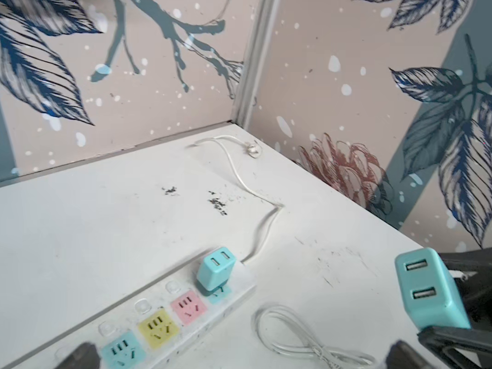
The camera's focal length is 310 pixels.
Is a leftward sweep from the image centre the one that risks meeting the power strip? Yes
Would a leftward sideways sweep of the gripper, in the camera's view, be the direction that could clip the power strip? Yes
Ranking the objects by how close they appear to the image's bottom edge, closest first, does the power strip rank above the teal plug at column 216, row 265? Yes
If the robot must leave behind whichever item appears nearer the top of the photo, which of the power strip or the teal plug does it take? The power strip
